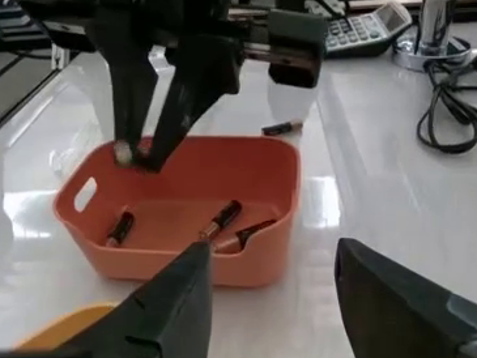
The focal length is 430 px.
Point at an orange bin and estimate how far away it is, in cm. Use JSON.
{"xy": [222, 169], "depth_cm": 32.4}
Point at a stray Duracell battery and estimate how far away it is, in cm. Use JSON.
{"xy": [289, 127], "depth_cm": 42.7}
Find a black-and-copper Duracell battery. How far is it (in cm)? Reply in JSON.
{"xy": [231, 209], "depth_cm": 31.7}
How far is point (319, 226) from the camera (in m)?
0.316
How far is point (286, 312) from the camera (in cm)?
25.8
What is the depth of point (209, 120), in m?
0.463
